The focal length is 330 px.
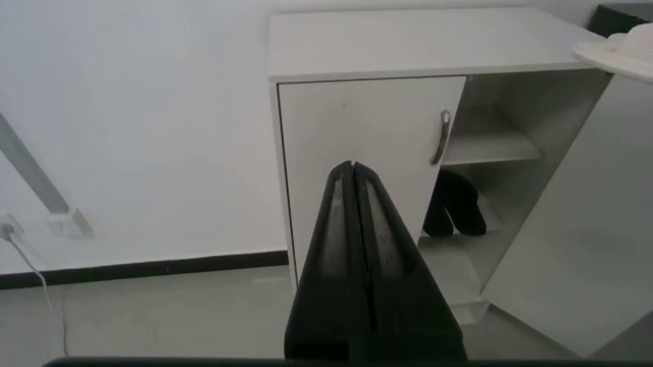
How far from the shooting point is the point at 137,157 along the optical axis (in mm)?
882

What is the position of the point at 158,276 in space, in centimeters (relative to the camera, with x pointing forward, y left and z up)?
(121.2, 61.2, -32.5)

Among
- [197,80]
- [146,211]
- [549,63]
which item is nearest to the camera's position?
[549,63]

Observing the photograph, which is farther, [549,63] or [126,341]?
[126,341]

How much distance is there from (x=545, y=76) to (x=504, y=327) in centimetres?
83.7

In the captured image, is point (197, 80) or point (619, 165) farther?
point (197, 80)

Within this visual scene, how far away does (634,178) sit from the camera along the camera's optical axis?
61.0cm

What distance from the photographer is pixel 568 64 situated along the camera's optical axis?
507 millimetres

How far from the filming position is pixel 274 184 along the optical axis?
0.996m

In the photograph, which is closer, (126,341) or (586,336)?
(586,336)

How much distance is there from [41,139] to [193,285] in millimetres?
646

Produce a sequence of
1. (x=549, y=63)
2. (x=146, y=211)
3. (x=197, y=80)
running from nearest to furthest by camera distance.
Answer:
1. (x=549, y=63)
2. (x=197, y=80)
3. (x=146, y=211)

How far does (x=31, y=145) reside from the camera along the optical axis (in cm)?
82.7

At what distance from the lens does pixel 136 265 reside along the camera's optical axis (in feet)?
3.807

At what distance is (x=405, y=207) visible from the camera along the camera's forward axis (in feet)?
2.141

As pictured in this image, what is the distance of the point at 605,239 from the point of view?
0.698 meters

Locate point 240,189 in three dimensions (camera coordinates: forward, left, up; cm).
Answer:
(99.4, 25.5, -0.3)

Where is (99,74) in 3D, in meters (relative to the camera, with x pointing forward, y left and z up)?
(0.733, 0.504, 0.253)

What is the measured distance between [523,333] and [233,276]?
1028 mm

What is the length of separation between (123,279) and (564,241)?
137.5cm

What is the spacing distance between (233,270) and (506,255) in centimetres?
90.4

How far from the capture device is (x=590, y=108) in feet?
1.982

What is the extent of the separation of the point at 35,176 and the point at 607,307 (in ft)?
4.827
